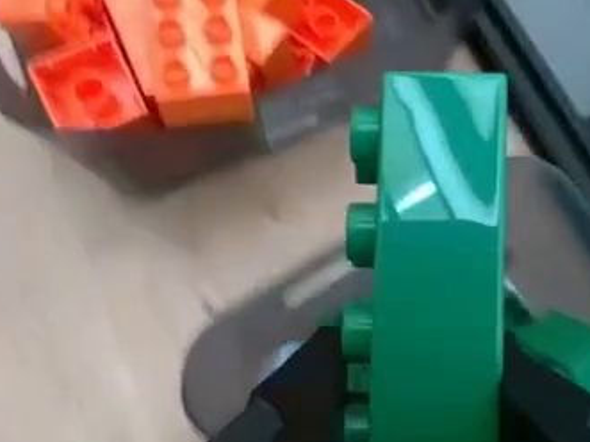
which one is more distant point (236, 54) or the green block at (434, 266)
Point (236, 54) is farther.
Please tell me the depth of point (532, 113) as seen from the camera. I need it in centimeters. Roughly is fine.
It's roughly 26 cm from the lens.
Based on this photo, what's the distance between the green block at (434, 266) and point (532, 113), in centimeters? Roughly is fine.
Close to 21 cm.
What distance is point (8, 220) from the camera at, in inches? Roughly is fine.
The depth is 11 in.
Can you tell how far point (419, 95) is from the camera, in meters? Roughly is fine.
It's about 0.09 m away.
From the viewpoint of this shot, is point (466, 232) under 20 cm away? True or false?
true
